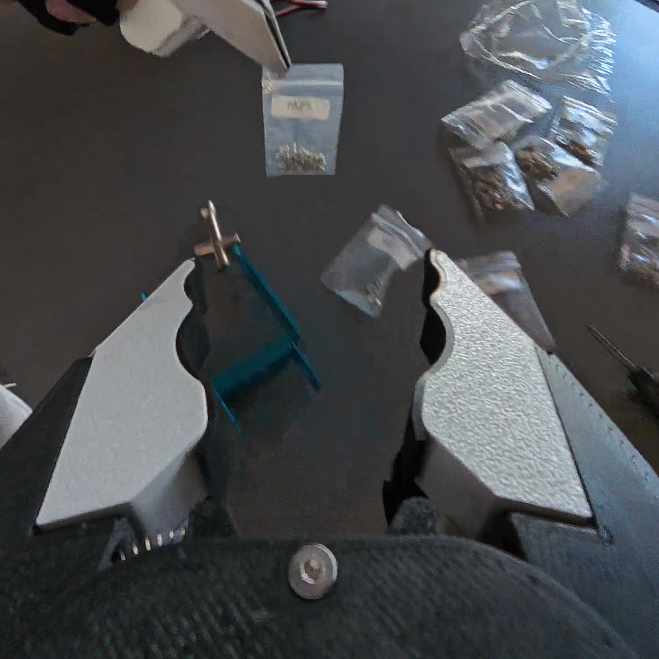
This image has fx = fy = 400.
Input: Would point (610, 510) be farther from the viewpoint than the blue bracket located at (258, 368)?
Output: nope
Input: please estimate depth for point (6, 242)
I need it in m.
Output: 0.226 m
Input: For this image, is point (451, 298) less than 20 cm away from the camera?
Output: yep
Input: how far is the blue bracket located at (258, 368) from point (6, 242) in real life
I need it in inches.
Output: 6.8 in
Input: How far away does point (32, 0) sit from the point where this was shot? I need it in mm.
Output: 181 mm
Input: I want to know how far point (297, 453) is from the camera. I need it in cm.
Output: 20.2 cm
